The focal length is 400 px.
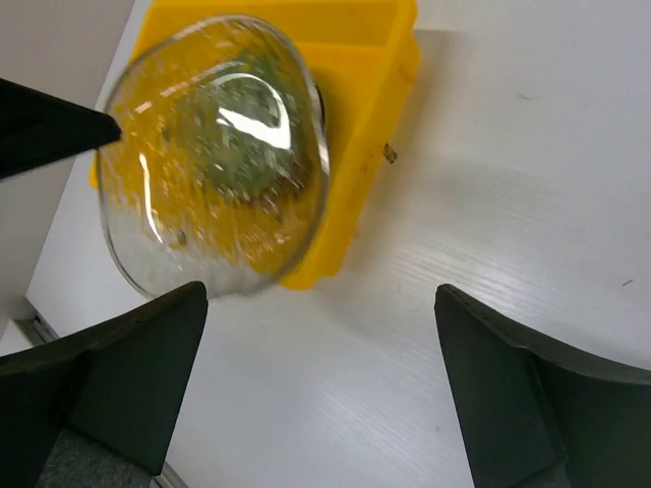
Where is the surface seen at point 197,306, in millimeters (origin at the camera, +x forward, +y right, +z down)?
(140, -48, 23)

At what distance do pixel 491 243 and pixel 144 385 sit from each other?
10.06 inches

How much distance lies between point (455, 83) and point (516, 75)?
0.155 feet

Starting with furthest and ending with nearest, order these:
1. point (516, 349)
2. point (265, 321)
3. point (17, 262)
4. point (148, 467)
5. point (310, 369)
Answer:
point (17, 262), point (265, 321), point (310, 369), point (148, 467), point (516, 349)

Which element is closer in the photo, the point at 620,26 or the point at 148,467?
the point at 148,467

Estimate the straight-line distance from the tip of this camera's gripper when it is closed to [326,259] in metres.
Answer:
0.17

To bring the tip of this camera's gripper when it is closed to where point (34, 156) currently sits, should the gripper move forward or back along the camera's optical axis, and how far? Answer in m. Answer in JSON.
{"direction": "forward", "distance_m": 0.066}

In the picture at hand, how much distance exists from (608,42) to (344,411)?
340 mm

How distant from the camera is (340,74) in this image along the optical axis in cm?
39.2

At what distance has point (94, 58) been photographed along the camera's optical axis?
625 mm

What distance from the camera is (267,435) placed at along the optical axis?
0.36m

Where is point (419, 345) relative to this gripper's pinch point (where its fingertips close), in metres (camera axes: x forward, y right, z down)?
(0.158, 0.071, 0.061)

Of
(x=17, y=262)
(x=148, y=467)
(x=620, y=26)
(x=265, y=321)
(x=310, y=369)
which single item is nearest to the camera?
(x=148, y=467)

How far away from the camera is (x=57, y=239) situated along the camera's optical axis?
0.64 m

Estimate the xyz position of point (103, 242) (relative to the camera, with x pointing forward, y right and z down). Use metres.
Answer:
(0.565, -0.330, 0.002)

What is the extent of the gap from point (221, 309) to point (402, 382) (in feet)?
0.69

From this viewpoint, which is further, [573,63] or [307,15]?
[307,15]

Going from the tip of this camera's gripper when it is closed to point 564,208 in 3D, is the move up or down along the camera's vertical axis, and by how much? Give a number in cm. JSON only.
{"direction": "up", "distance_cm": 4.1}

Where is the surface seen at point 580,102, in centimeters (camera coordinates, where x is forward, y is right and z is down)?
(28.0, 17.4, -9.9)

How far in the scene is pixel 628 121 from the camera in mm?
263

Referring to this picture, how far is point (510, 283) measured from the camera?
283mm

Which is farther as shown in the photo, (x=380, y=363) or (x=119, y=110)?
(x=380, y=363)

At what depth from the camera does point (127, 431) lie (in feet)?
0.31

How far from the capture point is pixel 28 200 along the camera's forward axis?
0.62 metres

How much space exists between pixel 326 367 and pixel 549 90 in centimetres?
28.1

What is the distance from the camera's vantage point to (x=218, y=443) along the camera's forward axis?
0.39m

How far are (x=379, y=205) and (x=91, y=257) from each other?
457 millimetres
